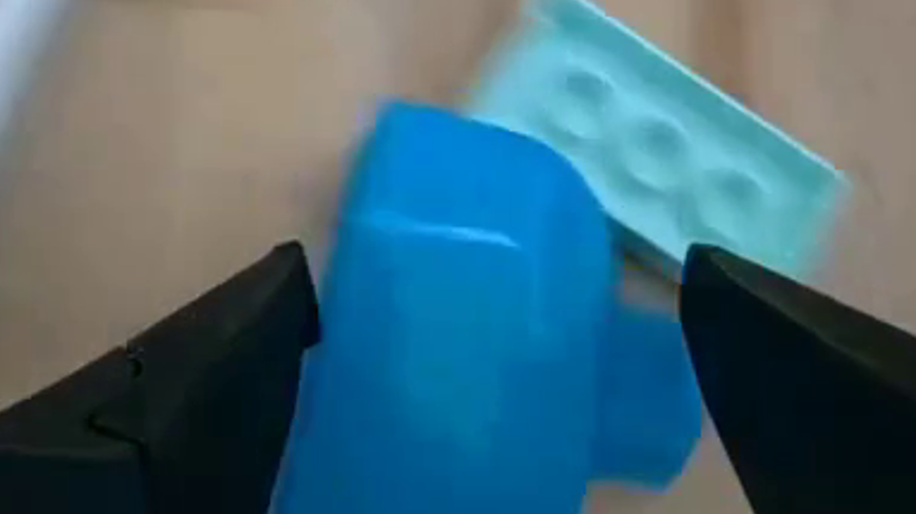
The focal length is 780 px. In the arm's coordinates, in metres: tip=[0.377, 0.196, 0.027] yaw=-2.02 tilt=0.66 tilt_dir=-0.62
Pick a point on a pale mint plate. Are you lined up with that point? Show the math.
Pale mint plate: at (704, 178)
Spot straight below the gripper: (493, 275)
Error right in the image ≈ 0.040 m
Error up in the image ≈ 0.018 m
Image right, in the arm's axes = (cos(yaw), sin(yaw)) = (cos(-2.02), sin(-2.02)) = (-0.434, -0.901)
Image up, in the arm's axes = (-sin(yaw), cos(yaw)) = (0.901, -0.434)
Move = error right × image right + error up × image up = 0.040 × (-0.434, -0.901) + 0.018 × (0.901, -0.434) = (-0.001, -0.044) m
Target = tip + move = (0.377, 0.196) + (-0.001, -0.044) = (0.376, 0.152) m
Distance to move = √((-0.001)² + (-0.044)²) = 0.044 m
Lined up (within 0.02 m)? 0.044 ≥ 0.02, so no
